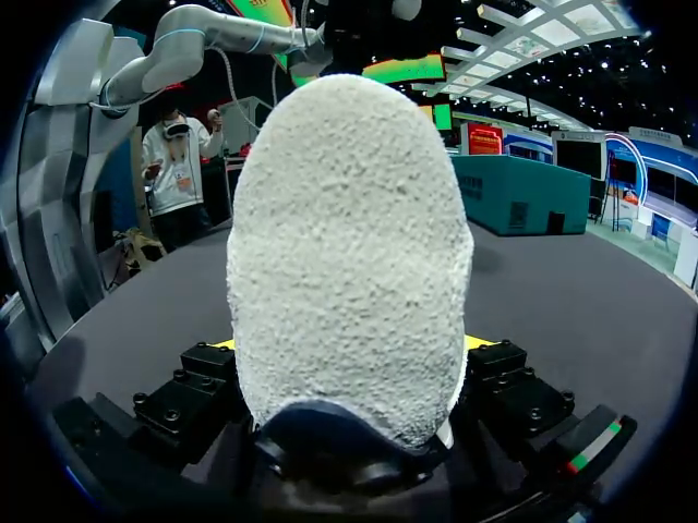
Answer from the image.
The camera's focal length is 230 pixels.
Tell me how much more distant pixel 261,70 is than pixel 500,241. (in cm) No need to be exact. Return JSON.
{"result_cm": 366}
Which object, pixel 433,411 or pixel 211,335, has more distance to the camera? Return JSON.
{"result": "pixel 211,335"}
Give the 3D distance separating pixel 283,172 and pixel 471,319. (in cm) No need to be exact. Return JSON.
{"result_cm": 17}
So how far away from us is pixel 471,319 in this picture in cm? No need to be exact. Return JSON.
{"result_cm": 16}
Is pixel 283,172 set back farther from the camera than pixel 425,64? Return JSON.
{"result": false}
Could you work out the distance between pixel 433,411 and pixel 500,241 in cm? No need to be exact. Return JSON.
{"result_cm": 35}
